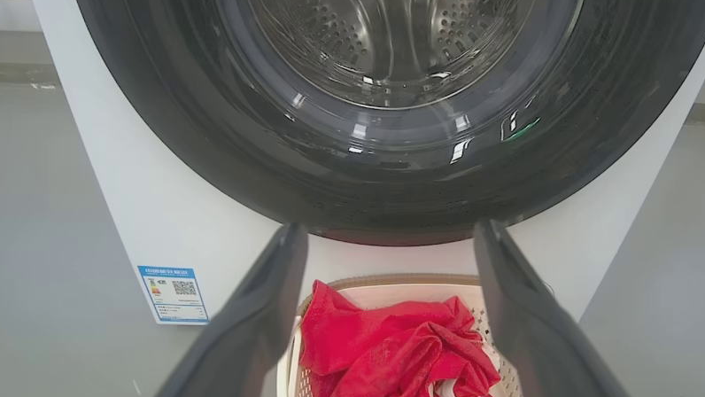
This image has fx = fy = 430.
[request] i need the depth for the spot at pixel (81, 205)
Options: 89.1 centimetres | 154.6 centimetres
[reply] 89.1 centimetres
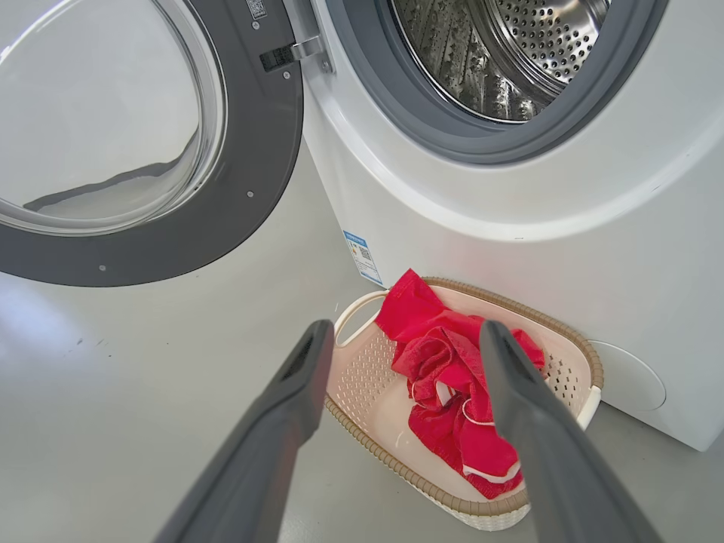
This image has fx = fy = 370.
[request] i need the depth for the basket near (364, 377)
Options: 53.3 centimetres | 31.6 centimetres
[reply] 53.3 centimetres
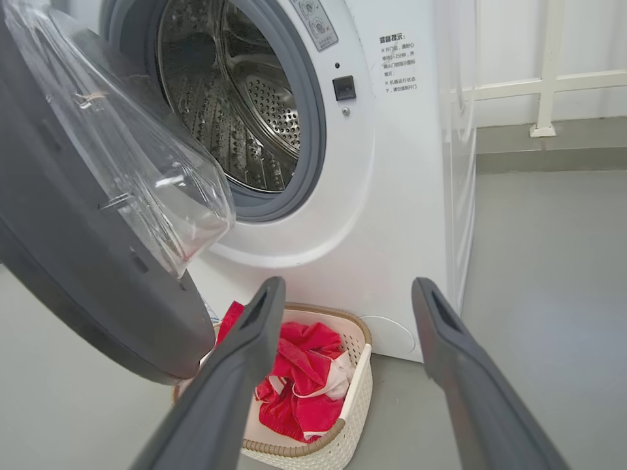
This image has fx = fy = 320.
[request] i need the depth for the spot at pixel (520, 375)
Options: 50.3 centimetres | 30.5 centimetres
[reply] 50.3 centimetres
